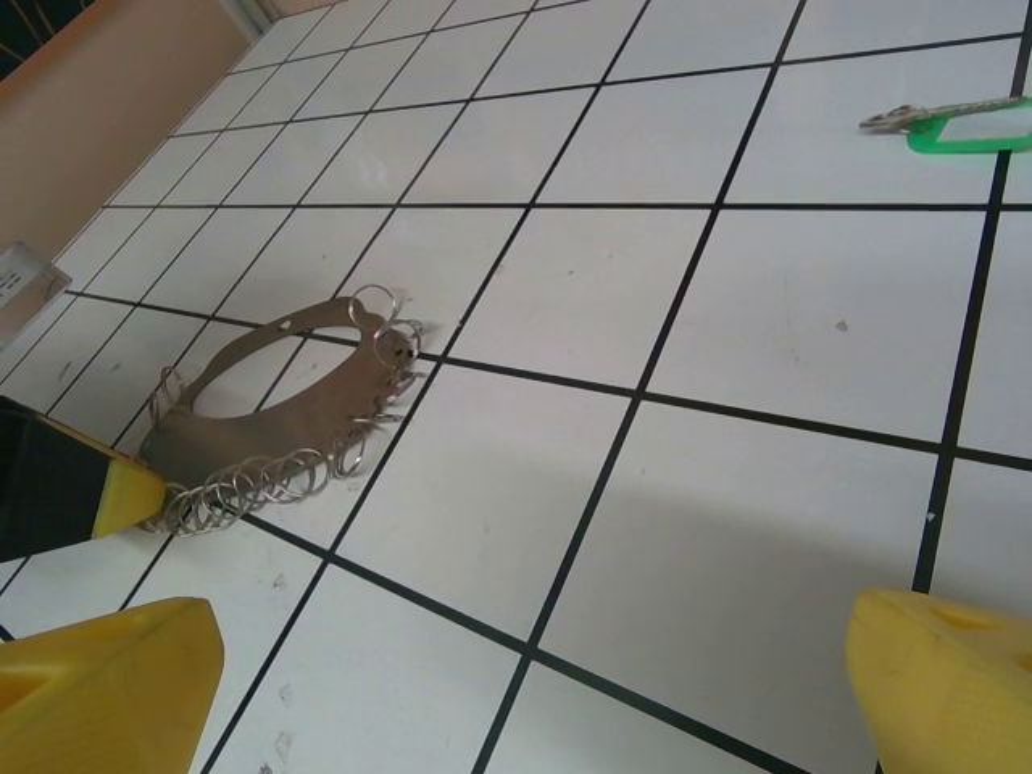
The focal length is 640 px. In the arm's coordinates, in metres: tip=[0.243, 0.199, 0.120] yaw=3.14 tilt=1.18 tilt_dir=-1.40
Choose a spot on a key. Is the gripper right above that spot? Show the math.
Key: at (952, 126)
Where the gripper would land: (689, 755)
Gap right in the picture ≈ 0.142 m
Gap up in the picture ≈ 0.202 m
Picture right, in the arm's axes = (cos(yaw), sin(yaw)) = (cos(3.14), sin(3.14)) = (-1.000, 0.002)
Picture up, in the arm's axes = (-sin(yaw), cos(yaw)) = (-0.002, -1.000)
Move = gap right * picture right + gap up * picture up = 0.142 * (-1.000, 0.002) + 0.202 * (-0.002, -1.000) = (-0.142, -0.202) m
Target = tip + move = (0.243, 0.199) + (-0.142, -0.202) = (0.101, -0.003) m
Distance to move = sqrt((-0.142)^2 + (-0.202)^2) = 0.247 m
Lined up (within 0.02 m)? 0.247 >= 0.02, so no
